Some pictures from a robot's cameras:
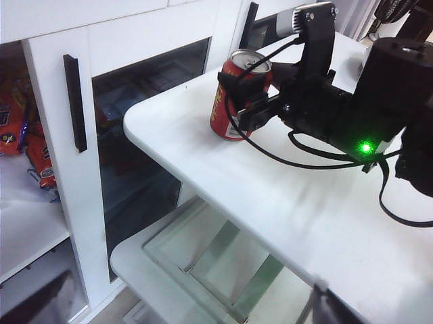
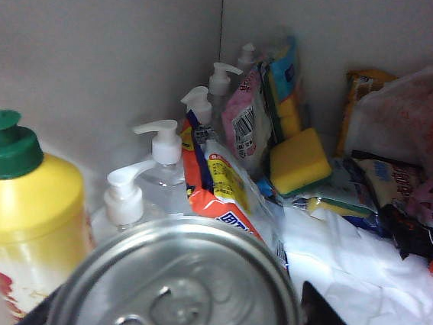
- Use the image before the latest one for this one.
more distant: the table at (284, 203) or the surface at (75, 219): The surface at (75, 219)
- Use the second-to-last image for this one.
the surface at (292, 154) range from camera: 44.9 cm
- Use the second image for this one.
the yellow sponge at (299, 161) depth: 43.1 cm
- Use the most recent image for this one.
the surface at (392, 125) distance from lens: 48.1 cm
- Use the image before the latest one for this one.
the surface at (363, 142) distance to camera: 28.1 cm
